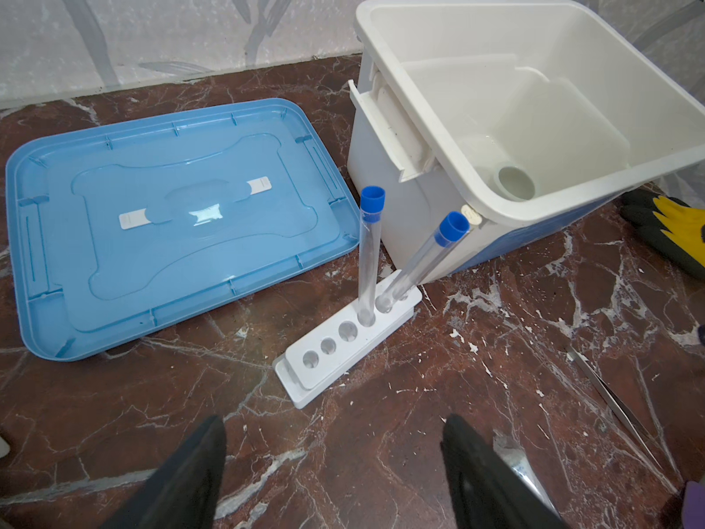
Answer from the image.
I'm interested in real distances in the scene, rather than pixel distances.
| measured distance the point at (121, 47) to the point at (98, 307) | 0.342 m. |
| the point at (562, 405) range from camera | 0.339 m. |
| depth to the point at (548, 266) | 0.422 m. |
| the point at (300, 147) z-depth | 0.401 m. |
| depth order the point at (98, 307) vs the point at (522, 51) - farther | The point at (522, 51). |
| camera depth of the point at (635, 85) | 0.355 m. |
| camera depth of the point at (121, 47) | 0.379 m. |
